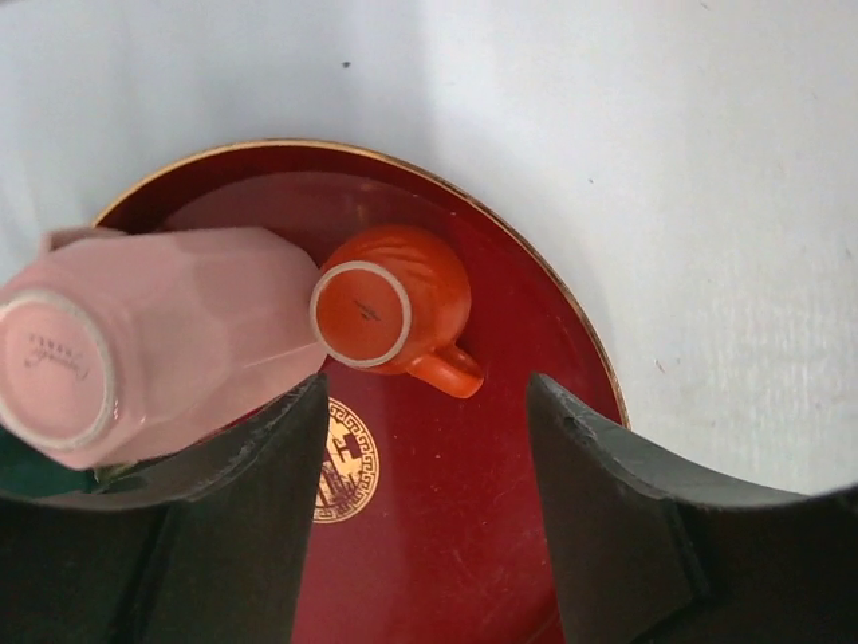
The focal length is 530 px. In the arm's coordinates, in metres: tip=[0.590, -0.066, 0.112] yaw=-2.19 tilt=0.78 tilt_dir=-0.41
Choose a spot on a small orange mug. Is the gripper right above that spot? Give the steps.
Small orange mug: pixel (392, 311)
Where the gripper would land: (467, 345)
Offset right in the image ~ -0.021 m
Offset up in the image ~ 0.019 m
Image right, in the arm's axes = (cos(yaw), sin(yaw)) = (cos(-2.19), sin(-2.19)) = (-0.580, -0.814)
Image up, in the arm's axes = (-sin(yaw), cos(yaw)) = (0.814, -0.580)
Move = offset right * image right + offset up * image up = -0.021 * (-0.580, -0.814) + 0.019 * (0.814, -0.580) = (0.028, 0.006) m
Target = tip + move = (0.590, -0.066) + (0.028, 0.006) = (0.618, -0.060) m
Length of the move = sqrt(0.028**2 + 0.006**2) = 0.029 m
Lined up (within 0.02 m)? 0.029 >= 0.02, so no
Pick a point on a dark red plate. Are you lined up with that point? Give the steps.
Dark red plate: pixel (456, 535)
Where the gripper would land: (467, 345)
Offset right in the image ~ -0.008 m
Offset up in the image ~ -0.096 m
Image right, in the arm's axes = (cos(yaw), sin(yaw)) = (cos(-2.19), sin(-2.19)) = (-0.580, -0.814)
Image up, in the arm's axes = (-sin(yaw), cos(yaw)) = (0.814, -0.580)
Move = offset right * image right + offset up * image up = -0.008 * (-0.580, -0.814) + (-0.096) * (0.814, -0.580) = (-0.074, 0.062) m
Target = tip + move = (0.590, -0.066) + (-0.074, 0.062) = (0.516, -0.004) m
Length of the move = sqrt((-0.074)**2 + 0.062**2) = 0.097 m
Lined up (within 0.02 m)? 0.097 >= 0.02, so no
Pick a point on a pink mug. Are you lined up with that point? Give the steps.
Pink mug: pixel (148, 342)
Where the gripper would land: (467, 345)
Offset right in the image ~ -0.076 m
Offset up in the image ~ 0.014 m
Image right, in the arm's axes = (cos(yaw), sin(yaw)) = (cos(-2.19), sin(-2.19)) = (-0.580, -0.814)
Image up, in the arm's axes = (-sin(yaw), cos(yaw)) = (0.814, -0.580)
Move = offset right * image right + offset up * image up = -0.076 * (-0.580, -0.814) + 0.014 * (0.814, -0.580) = (0.055, 0.054) m
Target = tip + move = (0.590, -0.066) + (0.055, 0.054) = (0.645, -0.012) m
Length of the move = sqrt(0.055**2 + 0.054**2) = 0.077 m
Lined up (within 0.02 m)? 0.077 >= 0.02, so no
